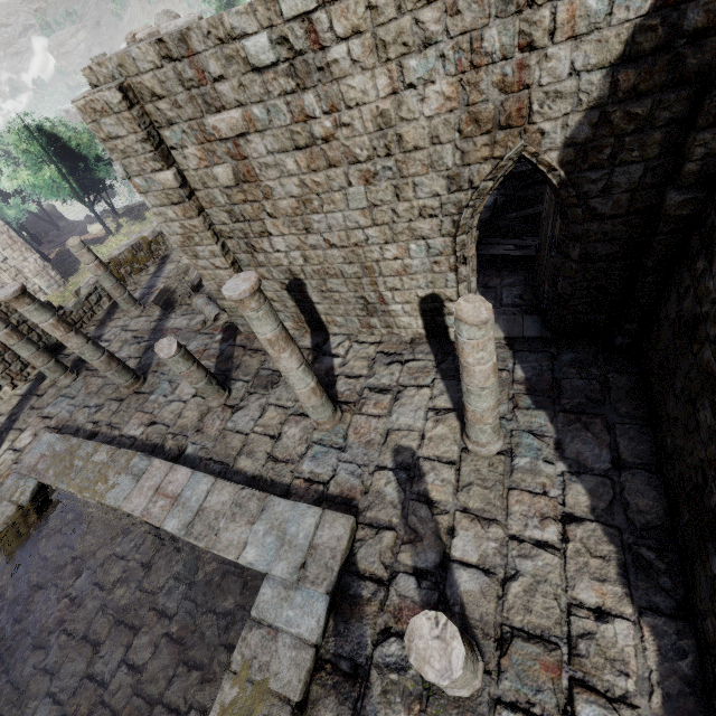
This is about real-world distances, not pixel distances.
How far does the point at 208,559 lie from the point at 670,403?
8587mm

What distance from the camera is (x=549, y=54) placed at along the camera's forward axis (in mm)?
4613

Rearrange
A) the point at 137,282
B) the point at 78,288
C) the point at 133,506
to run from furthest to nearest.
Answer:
the point at 137,282 > the point at 78,288 > the point at 133,506

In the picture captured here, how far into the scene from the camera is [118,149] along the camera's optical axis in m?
7.32

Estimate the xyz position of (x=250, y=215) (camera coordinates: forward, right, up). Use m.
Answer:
(8.06, -2.43, 3.21)

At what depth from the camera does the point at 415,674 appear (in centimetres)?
496

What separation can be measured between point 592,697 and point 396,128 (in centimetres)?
835

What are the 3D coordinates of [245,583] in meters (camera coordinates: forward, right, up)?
(6.68, -2.10, -4.20)

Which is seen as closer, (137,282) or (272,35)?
(272,35)

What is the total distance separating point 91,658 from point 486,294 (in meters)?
11.4

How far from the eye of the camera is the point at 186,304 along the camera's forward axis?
1409cm

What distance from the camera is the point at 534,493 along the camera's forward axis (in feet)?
19.8

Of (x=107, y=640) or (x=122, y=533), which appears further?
(x=122, y=533)

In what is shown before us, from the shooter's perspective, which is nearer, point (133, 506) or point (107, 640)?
point (107, 640)

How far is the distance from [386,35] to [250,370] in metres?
7.98

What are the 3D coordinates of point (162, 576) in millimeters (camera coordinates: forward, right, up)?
(7195, -3924, -4396)

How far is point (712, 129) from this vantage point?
4414mm

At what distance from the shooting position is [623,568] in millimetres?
5082

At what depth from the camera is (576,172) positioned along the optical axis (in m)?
5.50

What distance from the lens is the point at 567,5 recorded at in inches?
167

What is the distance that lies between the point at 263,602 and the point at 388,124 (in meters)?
8.05

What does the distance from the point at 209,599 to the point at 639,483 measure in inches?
304

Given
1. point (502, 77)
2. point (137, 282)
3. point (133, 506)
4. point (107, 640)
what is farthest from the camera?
point (137, 282)
